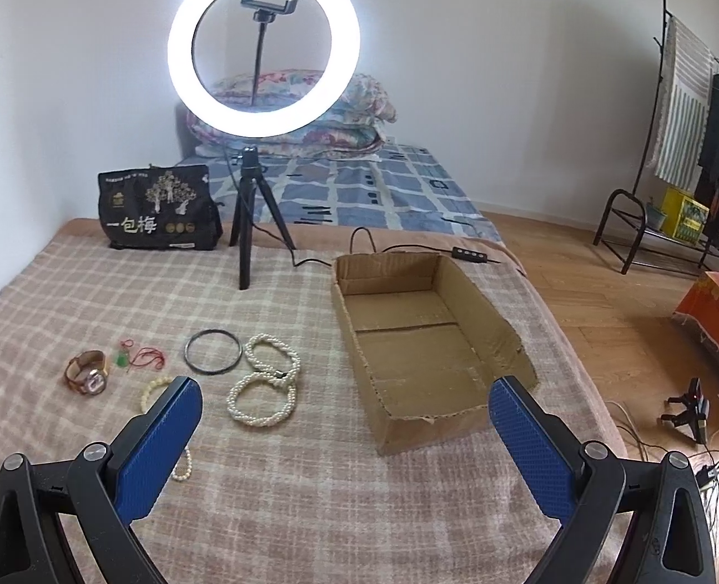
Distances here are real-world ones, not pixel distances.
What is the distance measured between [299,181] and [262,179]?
1.584 ft

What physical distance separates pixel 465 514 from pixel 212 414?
0.257 meters

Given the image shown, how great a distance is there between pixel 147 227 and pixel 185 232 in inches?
2.97

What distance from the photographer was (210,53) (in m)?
1.112

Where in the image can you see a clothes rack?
[654, 96]

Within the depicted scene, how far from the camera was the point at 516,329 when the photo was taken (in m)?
0.452

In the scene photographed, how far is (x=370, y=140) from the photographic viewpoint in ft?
3.716

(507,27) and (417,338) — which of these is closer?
(417,338)

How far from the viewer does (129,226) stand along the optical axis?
502mm

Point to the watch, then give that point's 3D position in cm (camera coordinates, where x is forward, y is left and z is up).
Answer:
(88, 372), at (30.2, 31.9, -9.9)

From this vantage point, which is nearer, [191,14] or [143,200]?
[191,14]

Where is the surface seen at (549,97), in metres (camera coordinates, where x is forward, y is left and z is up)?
(1.389, -1.025, 1.014)

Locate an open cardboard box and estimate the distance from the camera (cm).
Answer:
[408,333], 42.6 cm

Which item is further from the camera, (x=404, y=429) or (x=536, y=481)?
(x=404, y=429)

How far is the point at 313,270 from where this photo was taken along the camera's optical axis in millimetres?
529

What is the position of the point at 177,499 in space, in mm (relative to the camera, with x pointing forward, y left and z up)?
(221, 151, -179)

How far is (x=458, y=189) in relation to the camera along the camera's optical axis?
1.037m

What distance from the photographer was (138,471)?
0.062 metres

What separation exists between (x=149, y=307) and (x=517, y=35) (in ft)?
6.126

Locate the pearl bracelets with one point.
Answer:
(264,383)

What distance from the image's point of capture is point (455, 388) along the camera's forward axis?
0.350 meters
